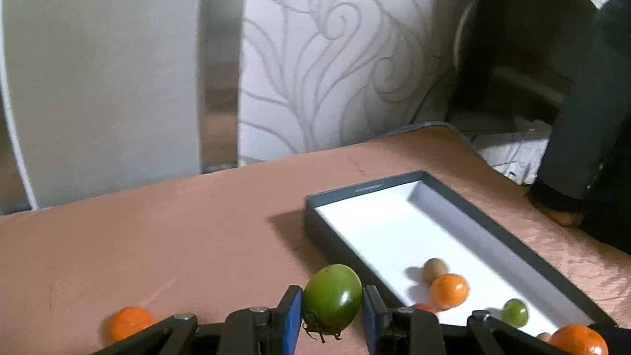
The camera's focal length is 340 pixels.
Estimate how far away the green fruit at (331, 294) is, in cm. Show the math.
Real size: about 3.3 cm
Opposite edges: (328, 334), (335, 264)
Size in the image = sqrt((335 - 328)^2 + (334 - 264)^2) = 70 px
Depth = focal length * real size / size in the image = 340 * 3.3 / 70 = 16.0 cm
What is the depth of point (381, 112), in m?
0.694
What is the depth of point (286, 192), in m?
0.414
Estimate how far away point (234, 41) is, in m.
0.399
